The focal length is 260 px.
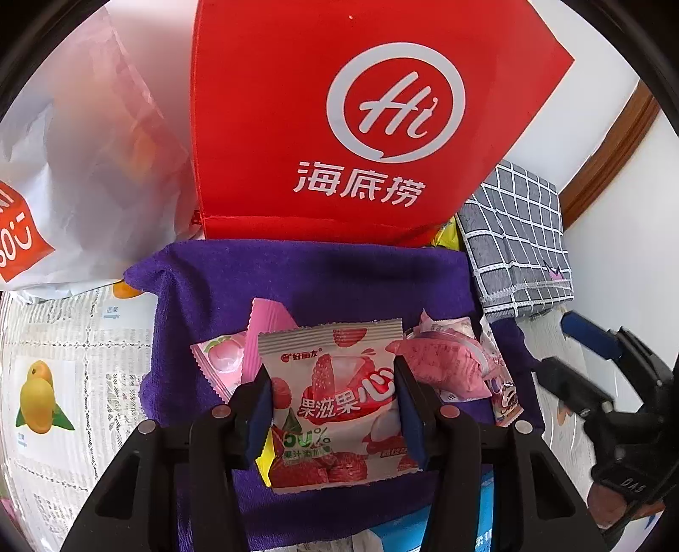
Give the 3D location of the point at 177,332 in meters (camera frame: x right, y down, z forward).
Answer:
(-0.103, 0.025, 0.147)

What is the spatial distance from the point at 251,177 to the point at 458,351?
185mm

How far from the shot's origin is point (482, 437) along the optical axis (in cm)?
6.5

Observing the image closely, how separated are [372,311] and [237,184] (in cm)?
15.0

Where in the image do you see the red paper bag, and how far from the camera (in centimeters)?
(340, 128), 12.6 centimeters

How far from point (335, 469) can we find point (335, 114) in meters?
0.17

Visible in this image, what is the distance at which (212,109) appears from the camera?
9.7cm

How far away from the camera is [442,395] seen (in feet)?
0.58

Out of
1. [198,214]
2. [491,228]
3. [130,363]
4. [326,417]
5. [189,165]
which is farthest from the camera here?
[491,228]

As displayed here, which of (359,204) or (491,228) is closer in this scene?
(359,204)

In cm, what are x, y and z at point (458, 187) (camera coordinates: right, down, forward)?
(10.3, -8.9, 18.7)

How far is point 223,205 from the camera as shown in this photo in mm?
164

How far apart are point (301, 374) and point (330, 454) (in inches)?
1.37

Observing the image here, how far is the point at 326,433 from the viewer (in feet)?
0.30

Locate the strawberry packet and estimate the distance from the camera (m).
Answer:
(335, 399), 0.096 m

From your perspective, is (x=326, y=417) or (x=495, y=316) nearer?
(x=326, y=417)

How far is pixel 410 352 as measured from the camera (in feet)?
0.63

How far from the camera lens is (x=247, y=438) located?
68mm

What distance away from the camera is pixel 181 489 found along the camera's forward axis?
0.10 meters
